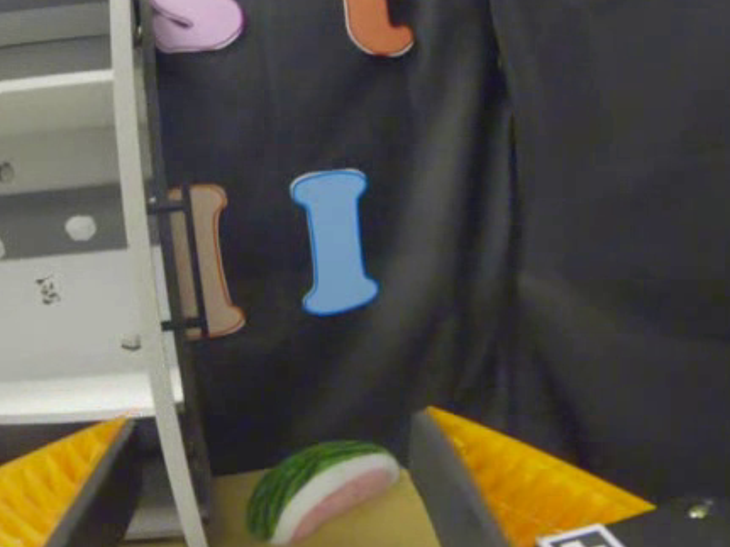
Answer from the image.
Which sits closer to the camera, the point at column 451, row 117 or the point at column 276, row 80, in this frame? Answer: point at column 276, row 80
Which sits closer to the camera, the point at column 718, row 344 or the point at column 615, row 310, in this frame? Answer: point at column 718, row 344
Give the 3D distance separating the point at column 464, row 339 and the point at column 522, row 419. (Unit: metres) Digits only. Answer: 0.286
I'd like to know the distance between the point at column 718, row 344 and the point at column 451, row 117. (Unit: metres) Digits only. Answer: 0.753
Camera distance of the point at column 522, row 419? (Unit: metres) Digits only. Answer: 1.224
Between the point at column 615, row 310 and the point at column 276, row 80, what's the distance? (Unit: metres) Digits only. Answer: 0.841
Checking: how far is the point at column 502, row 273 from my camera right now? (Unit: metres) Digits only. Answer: 1.191
